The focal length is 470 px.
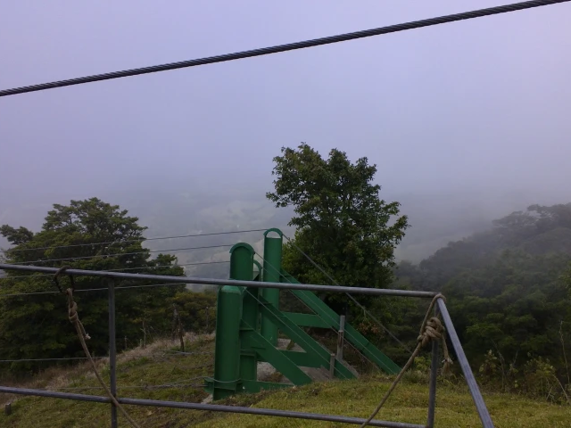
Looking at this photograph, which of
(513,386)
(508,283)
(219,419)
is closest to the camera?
(219,419)

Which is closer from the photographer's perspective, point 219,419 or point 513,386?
point 219,419

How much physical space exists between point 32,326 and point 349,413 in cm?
1486

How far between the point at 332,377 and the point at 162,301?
45.8 feet

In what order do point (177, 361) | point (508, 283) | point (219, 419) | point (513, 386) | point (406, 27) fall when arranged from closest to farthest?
point (406, 27)
point (219, 419)
point (513, 386)
point (177, 361)
point (508, 283)

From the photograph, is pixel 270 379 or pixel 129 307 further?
pixel 129 307

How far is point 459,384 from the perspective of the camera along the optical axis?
6.74 metres

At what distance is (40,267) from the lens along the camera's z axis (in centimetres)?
212

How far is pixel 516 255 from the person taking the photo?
1675cm

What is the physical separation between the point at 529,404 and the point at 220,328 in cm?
381

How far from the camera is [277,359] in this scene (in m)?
6.93

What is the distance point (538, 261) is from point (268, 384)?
13.0m

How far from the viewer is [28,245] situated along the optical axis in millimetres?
18402

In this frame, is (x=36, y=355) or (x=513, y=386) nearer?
(x=513, y=386)

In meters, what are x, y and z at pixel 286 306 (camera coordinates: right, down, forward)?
(0.04, 2.78, 14.24)

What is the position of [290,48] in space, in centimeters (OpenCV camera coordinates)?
(4, -121, 346)

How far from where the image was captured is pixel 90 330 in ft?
52.4

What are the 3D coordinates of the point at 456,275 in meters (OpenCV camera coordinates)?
(5.96, 2.13, 16.47)

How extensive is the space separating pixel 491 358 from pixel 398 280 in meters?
6.99

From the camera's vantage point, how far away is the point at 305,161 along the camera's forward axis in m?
14.1

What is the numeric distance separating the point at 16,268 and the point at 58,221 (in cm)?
1916

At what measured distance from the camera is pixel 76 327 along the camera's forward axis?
81.1 inches

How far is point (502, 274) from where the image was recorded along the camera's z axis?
1560 cm
